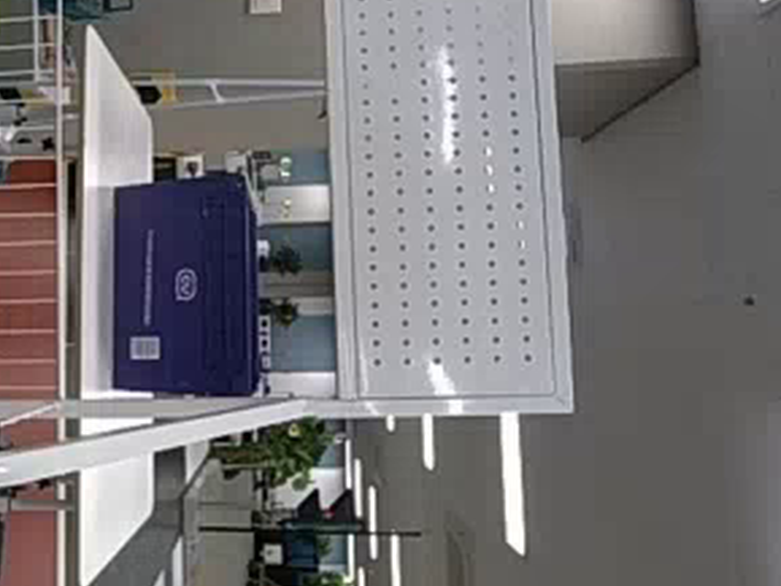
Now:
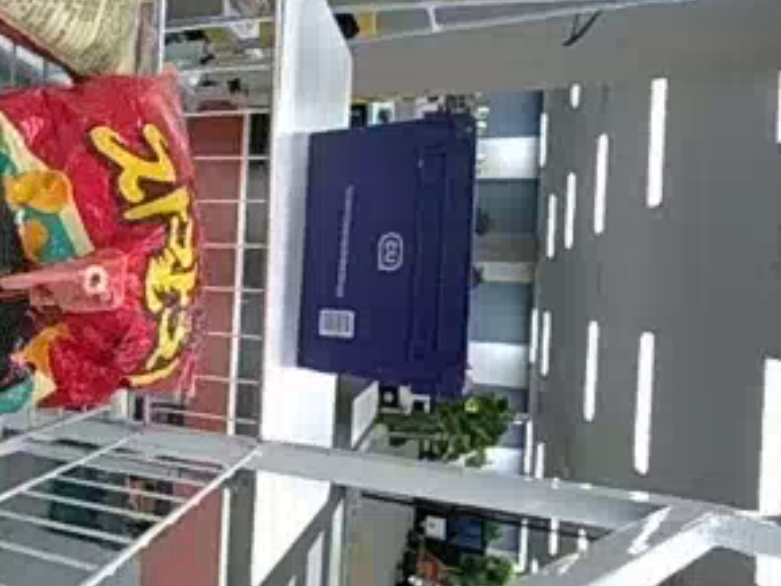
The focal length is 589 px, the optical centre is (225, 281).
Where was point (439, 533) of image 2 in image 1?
[276, 559]
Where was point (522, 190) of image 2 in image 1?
[322, 231]
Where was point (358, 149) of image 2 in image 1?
[154, 201]
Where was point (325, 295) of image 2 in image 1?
[134, 324]
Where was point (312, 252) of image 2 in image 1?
[121, 289]
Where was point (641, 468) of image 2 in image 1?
[429, 465]
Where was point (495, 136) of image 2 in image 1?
[300, 183]
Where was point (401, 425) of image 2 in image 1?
[232, 457]
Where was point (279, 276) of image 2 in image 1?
[93, 309]
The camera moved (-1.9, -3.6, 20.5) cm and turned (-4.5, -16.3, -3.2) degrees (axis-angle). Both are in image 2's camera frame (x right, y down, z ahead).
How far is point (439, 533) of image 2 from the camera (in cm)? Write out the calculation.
Match in image 1: (276, 559)
Lens distortion: small
With the camera's turn undone = (276, 559) rotated by (4.5, 16.3, 3.2) degrees = (434, 527)
Shift in y = 527 - 533 = -6 px, too small to triangulate
Depth ≈ 832.8 cm
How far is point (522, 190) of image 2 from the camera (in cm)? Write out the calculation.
Match in image 1: (322, 231)
Lens distortion: small
With the camera's turn undone = (322, 231) rotated by (4.5, 16.3, 3.2) degrees = (514, 188)
Shift in x = 514 - 522 = -8 px, too small to triangulate
Depth ≈ 825.4 cm
